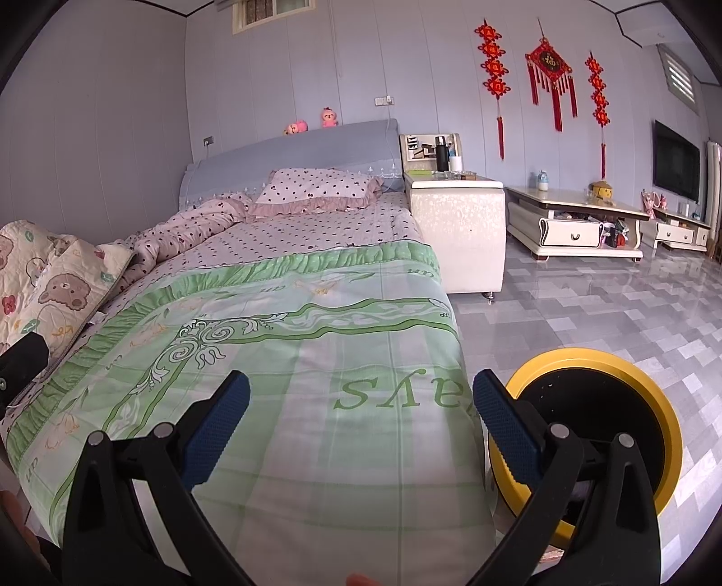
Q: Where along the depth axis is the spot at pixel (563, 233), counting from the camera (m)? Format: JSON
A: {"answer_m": 1.57}
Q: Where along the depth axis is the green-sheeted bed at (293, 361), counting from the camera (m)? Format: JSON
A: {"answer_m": 0.40}
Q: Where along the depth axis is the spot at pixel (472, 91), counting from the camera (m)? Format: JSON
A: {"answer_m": 1.74}
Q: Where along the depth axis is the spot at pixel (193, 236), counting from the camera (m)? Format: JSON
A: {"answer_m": 1.32}
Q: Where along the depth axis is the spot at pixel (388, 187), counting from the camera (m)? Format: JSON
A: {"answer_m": 1.85}
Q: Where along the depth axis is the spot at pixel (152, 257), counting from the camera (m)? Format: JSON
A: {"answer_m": 1.03}
